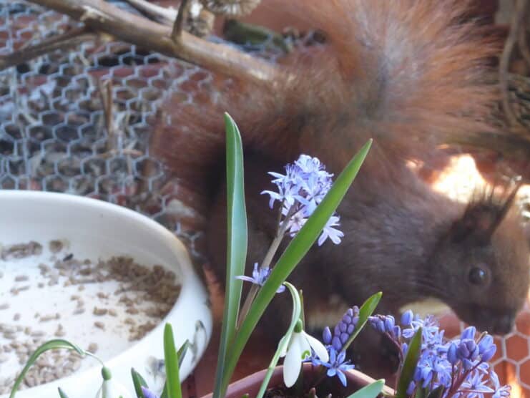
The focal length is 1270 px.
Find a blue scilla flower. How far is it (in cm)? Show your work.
Position in the image: (303, 195)
Edge pixels: (292, 163), (322, 244)
Span in pixels = sqrt((322 - 292)^2 + (244 - 163)^2) = 86 px
True span: about 3.5 cm
Depth = focal length * true span / span in pixels = 1270 * 3.5 / 86 = 51.7 cm
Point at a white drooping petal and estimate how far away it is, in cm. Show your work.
Position in the image: (295, 358)
Edge pixels: (287, 387), (301, 332)
Span in pixels = sqrt((301 - 287)^2 + (387 - 332)^2) = 57 px
True span: about 2.1 cm
Depth = focal length * true span / span in pixels = 1270 * 2.1 / 57 = 46.8 cm
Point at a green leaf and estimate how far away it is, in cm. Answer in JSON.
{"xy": [231, 255], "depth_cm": 50.5}
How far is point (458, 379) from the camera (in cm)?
55.0
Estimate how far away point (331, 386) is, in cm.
63.1
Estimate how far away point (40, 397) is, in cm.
70.9
